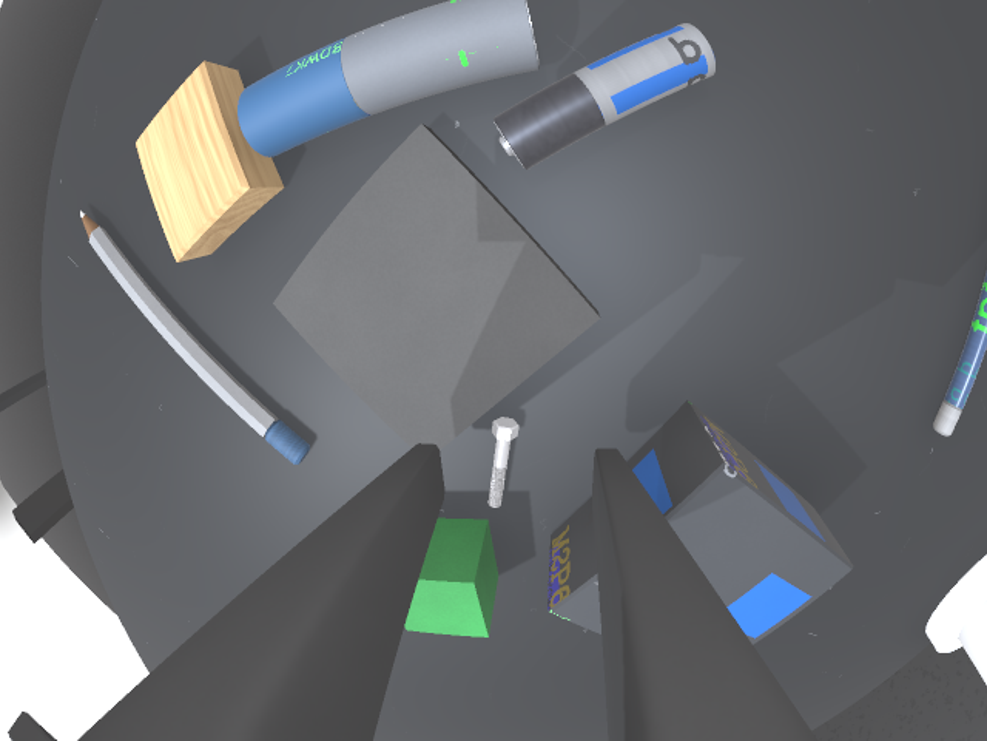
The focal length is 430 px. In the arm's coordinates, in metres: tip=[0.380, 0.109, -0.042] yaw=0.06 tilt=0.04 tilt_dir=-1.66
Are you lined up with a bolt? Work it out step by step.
Bolt: at (503, 434)
Where the gripper would land: (523, 435)
Error right in the image ~ -0.005 m
Error up in the image ~ 0.004 m
Image right, in the arm's axes = (cos(yaw), sin(yaw)) = (cos(0.06), sin(0.06)) = (0.998, 0.060)
Image up, in the arm's axes = (-sin(yaw), cos(yaw)) = (-0.060, 0.998)
Move = error right * image right + error up * image up = -0.005 * (0.998, 0.060) + 0.004 * (-0.060, 0.998) = (-0.005, 0.004) m
Goal = tip + move = (0.380, 0.109) + (-0.005, 0.004) = (0.375, 0.113) m
Length of the move = sqrt((-0.005)**2 + 0.004**2) = 0.006 m
Lined up (within 0.02 m)? 0.006 < 0.02, so yes
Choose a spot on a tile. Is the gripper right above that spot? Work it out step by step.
Tile: at (432, 295)
Where the gripper would land: (523, 435)
Error right in the image ~ -0.021 m
Error up in the image ~ 0.041 m
Image right, in the arm's axes = (cos(yaw), sin(yaw)) = (cos(0.06), sin(0.06)) = (0.998, 0.060)
Image up, in the arm's axes = (-sin(yaw), cos(yaw)) = (-0.060, 0.998)
Move = error right * image right + error up * image up = -0.021 * (0.998, 0.060) + 0.041 * (-0.060, 0.998) = (-0.023, 0.040) m
Goal = tip + move = (0.380, 0.109) + (-0.023, 0.040) = (0.357, 0.149) m
Length of the move = sqrt((-0.023)**2 + 0.040**2) = 0.046 m
Lined up (within 0.02 m)? 0.046 >= 0.02, so no
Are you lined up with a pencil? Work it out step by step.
Pencil: at (195, 349)
Where the gripper would land: (523, 435)
Error right in the image ~ -0.109 m
Error up in the image ~ 0.028 m
Image right, in the arm's axes = (cos(yaw), sin(yaw)) = (cos(0.06), sin(0.06)) = (0.998, 0.060)
Image up, in the arm's axes = (-sin(yaw), cos(yaw)) = (-0.060, 0.998)
Move = error right * image right + error up * image up = -0.109 * (0.998, 0.060) + 0.028 * (-0.060, 0.998) = (-0.110, 0.021) m
Goal = tip + move = (0.380, 0.109) + (-0.110, 0.021) = (0.270, 0.130) m
Length of the move = sqrt((-0.110)**2 + 0.021**2) = 0.112 m
Lined up (within 0.02 m)? 0.112 >= 0.02, so no
